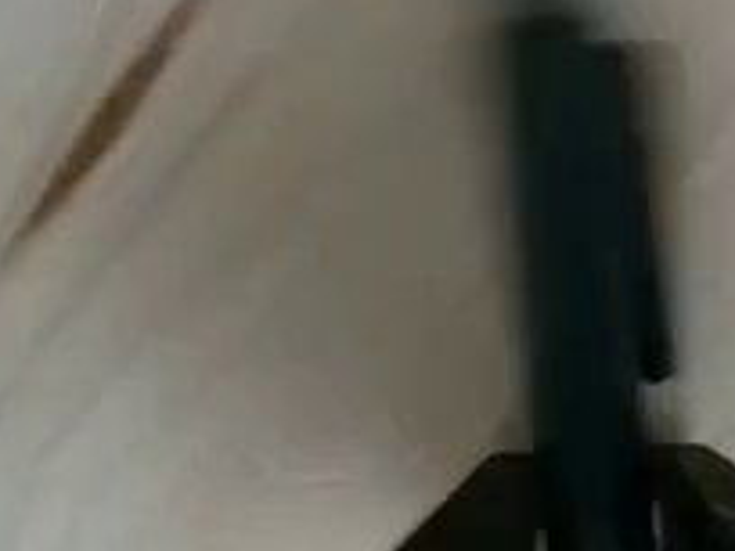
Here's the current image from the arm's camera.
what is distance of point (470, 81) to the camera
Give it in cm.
9.1 cm
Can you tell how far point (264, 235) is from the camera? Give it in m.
0.097 m
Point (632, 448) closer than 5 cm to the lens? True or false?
false
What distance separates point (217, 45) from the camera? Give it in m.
0.091 m
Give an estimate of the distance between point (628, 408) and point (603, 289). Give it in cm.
1.1 cm
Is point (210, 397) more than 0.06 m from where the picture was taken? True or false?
true
